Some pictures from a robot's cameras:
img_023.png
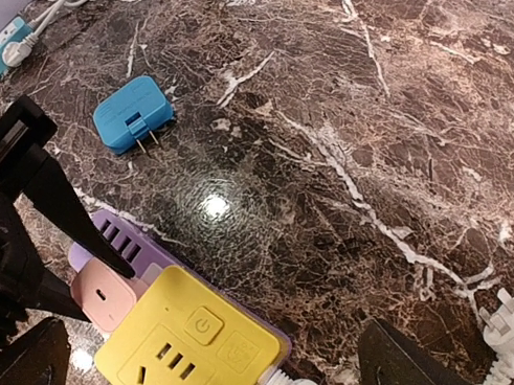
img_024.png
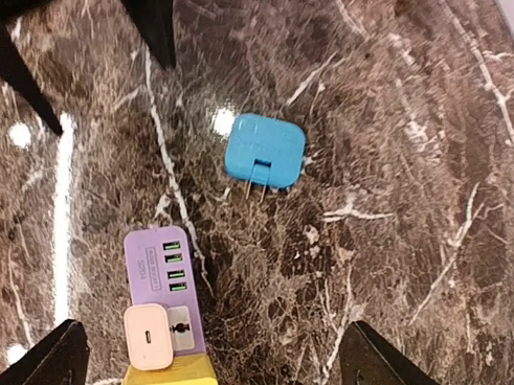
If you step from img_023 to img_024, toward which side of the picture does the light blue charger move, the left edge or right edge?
right edge
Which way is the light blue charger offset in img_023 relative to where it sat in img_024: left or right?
left
